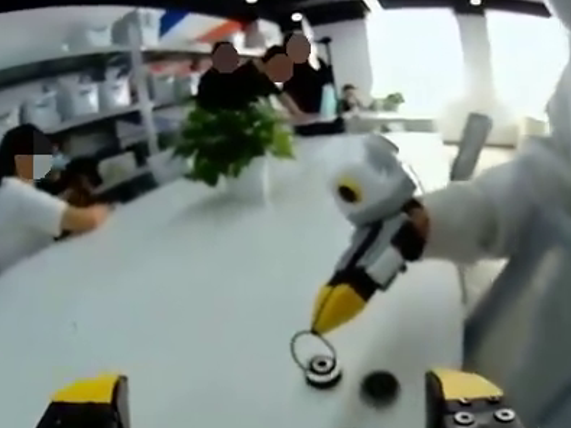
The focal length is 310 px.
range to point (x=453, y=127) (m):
4.32
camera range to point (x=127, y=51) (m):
2.01
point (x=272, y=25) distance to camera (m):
4.29
